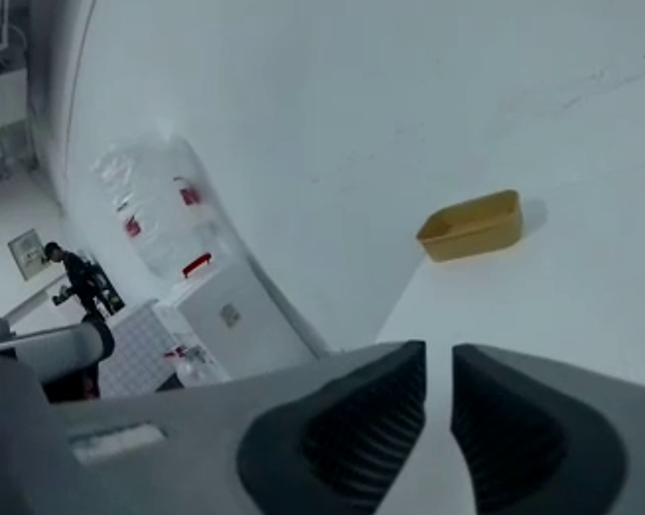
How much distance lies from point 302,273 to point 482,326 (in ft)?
2.362

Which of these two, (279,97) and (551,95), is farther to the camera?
(279,97)

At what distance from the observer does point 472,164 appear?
18.99 inches

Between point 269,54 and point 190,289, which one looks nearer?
point 269,54

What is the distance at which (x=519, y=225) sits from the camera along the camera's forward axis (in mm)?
361

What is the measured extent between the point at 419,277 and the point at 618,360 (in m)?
0.321

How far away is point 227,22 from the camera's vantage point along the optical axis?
2.155 ft

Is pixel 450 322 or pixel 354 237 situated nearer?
pixel 450 322

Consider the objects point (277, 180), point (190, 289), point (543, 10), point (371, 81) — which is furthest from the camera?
point (190, 289)

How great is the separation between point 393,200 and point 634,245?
0.476 meters

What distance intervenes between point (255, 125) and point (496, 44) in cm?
62.2

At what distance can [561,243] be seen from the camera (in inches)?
11.89

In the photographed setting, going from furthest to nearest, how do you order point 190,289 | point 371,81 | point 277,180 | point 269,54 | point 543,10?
point 190,289
point 277,180
point 269,54
point 371,81
point 543,10

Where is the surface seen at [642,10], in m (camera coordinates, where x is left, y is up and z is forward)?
(-0.438, 0.357, 0.169)

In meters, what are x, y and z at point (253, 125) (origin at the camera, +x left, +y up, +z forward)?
(0.198, 0.341, 0.774)

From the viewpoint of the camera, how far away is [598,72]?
26.4 centimetres

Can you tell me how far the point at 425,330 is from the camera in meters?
0.352

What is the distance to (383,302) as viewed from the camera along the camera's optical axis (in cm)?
83.1

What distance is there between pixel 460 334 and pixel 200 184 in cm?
103.2

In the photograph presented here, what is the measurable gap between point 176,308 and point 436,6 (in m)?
1.027

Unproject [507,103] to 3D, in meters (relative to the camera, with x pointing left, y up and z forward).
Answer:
(-0.298, 0.257, 0.385)

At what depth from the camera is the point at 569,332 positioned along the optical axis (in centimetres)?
21.0

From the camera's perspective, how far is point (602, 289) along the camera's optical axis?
212 millimetres
